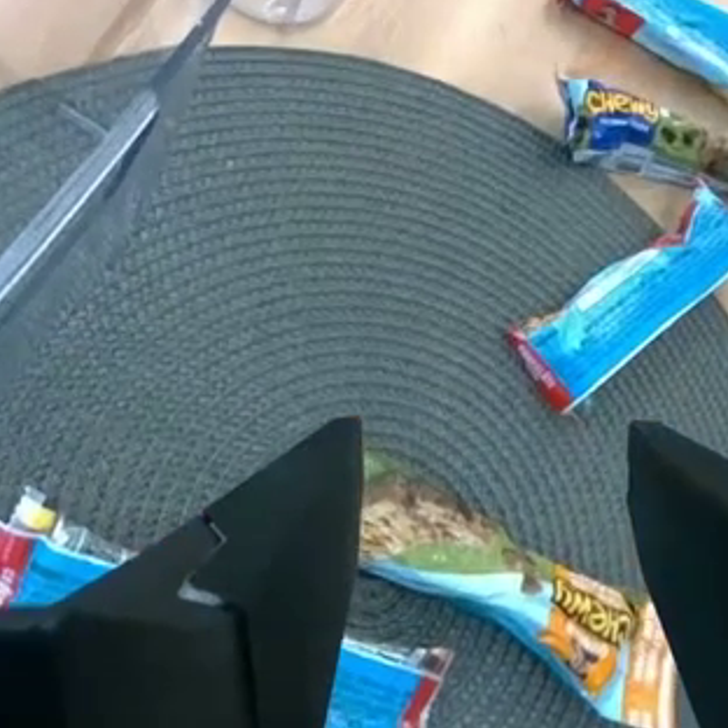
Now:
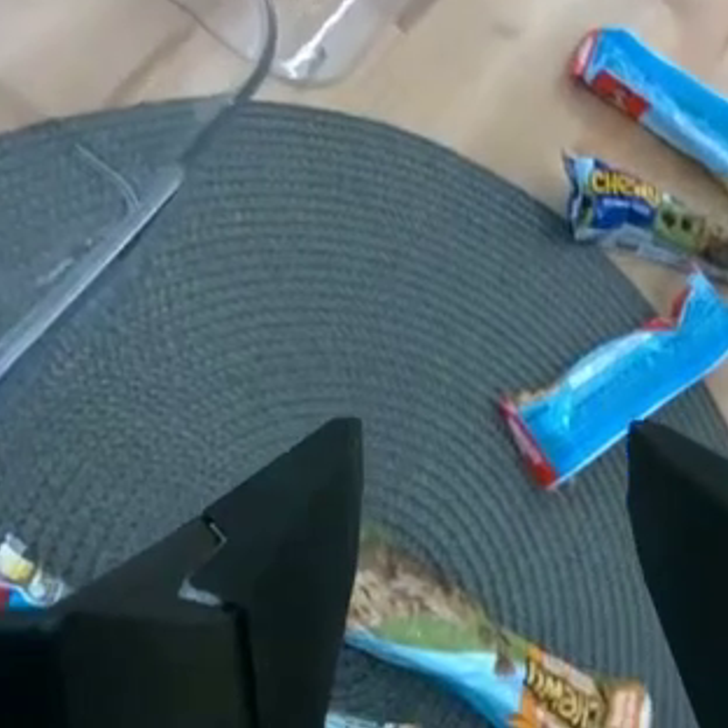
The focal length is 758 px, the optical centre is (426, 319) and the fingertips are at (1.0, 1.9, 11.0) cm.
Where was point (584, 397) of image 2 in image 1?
[594, 319]
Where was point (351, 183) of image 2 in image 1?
[342, 122]
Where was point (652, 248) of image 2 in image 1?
[654, 166]
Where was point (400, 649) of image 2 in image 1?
[425, 576]
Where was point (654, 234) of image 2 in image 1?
[655, 152]
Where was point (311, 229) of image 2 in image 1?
[304, 172]
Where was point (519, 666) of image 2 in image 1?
[545, 584]
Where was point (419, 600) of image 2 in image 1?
[441, 526]
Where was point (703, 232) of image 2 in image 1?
[705, 145]
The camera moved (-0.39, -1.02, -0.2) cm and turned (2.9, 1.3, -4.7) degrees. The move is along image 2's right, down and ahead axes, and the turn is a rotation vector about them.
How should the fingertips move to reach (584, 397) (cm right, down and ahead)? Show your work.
Match in image 1: (594, 319)
Lens distortion: small
Without the rotation = (594, 319) rotated by (-2.9, -1.3, 4.7) degrees = (574, 370)
Shift in y = 370 - 397 = -27 px
Pixels from centre = 370 - 319 = 51 px
Depth = (focal length × move down - pixels from centre × move ahead) / shift = (758 × (-1.02) - 51 × (-0.2)) / (-27) = (-773.16 - (-10.2)) / (-27) = -762.96 / (-27) = 28.3 cm
Right of the camera = (x - centre x) × depth / focal length = (584 - 426) × 28.3 / 758 = 5.9 cm
Down from the camera = (y - centre y) × depth / focal length = (397 - 319) × 28.3 / 758 = 2.9 cm
From the fingertips = (right, down, depth) - fingertips = (5.9, 2.9, 28.3) - (1.0, 1.9, 11.0) = (4.9, 1.0, 17.3) cm
If I closed now, would that point be between the fingertips? no
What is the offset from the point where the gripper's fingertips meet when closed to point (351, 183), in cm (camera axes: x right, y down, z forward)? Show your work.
Match in image 1: (342, 122)
Lens distortion: small
Without the rotation = (342, 122) rotated by (-2.9, -1.3, 4.7) degrees = (340, 155)
Shift in y = 155 - 183 = -28 px
Pixels from centre = 155 - 319 = -164 px
Depth = (focal length × move down - pixels from centre × move ahead) / shift = (758 × (-1.02) - (-164) × (-0.2)) / (-28) = (-773.16 - 32.8) / (-28) = -805.96 / (-28) = 28.8 cm
Right of the camera = (x - centre x) × depth / focal length = (351 - 426) × 28.8 / 758 = -2.8 cm
Down from the camera = (y - centre y) × depth / focal length = (183 - 319) × 28.8 / 758 = -5.2 cm
From the fingertips = (right, down, depth) - fingertips = (-2.8, -5.2, 28.8) - (1.0, 1.9, 11.0) = (-3.8, -7.1, 17.8) cm
If I closed now, would that point be between the fingertips? no
